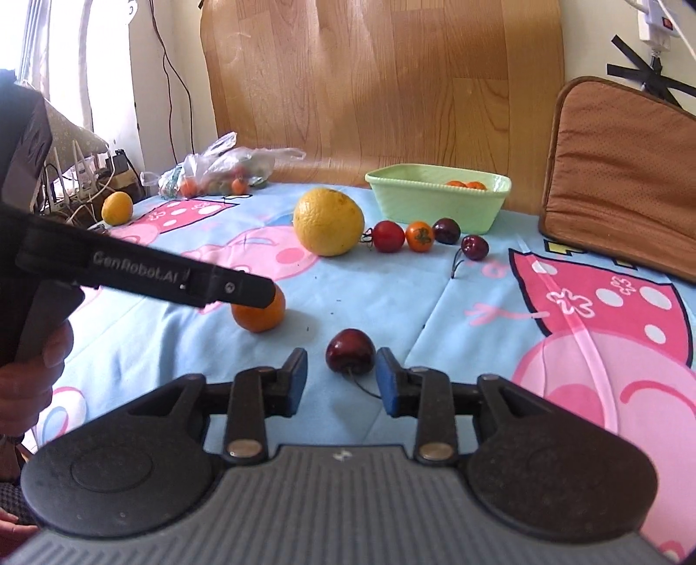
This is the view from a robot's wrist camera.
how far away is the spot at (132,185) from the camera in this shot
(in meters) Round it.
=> 0.67 m
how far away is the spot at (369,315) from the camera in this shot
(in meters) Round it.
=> 0.22 m
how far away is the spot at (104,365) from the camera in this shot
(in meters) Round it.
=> 0.19 m
